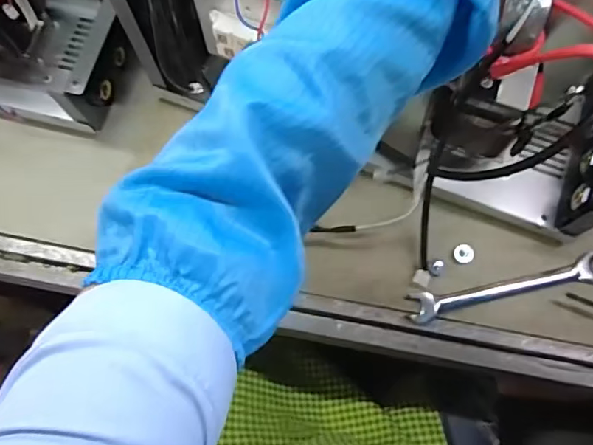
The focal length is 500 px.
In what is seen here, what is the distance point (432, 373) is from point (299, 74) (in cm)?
55.4

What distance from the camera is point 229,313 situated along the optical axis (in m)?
0.223

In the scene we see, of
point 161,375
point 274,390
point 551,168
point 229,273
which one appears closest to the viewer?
point 161,375

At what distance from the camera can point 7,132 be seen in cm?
62.5

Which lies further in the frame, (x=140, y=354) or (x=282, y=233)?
(x=282, y=233)

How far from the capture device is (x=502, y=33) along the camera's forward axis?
0.393 m

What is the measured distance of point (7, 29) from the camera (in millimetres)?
573

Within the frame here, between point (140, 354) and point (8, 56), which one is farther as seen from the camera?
point (8, 56)

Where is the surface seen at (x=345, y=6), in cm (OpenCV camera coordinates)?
(2.5, -11.2, 25.8)

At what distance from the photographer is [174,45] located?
0.488 m

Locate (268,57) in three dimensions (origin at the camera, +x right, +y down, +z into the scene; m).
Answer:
(-0.014, -0.082, 0.250)

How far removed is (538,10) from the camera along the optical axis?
387 mm

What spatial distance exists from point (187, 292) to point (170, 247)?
0.021m

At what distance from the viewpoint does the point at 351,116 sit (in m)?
0.262

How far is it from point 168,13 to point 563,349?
1.685 ft

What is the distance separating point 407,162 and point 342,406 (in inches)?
13.34

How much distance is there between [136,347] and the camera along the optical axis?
0.194 m

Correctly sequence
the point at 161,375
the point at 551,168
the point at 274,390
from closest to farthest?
the point at 161,375 < the point at 551,168 < the point at 274,390

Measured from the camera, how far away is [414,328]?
0.523 m

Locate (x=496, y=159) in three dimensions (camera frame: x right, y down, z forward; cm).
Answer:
(22.7, -7.2, 56.4)

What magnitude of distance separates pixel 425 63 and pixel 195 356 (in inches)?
7.80

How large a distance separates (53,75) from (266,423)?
497 millimetres

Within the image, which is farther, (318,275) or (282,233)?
(318,275)
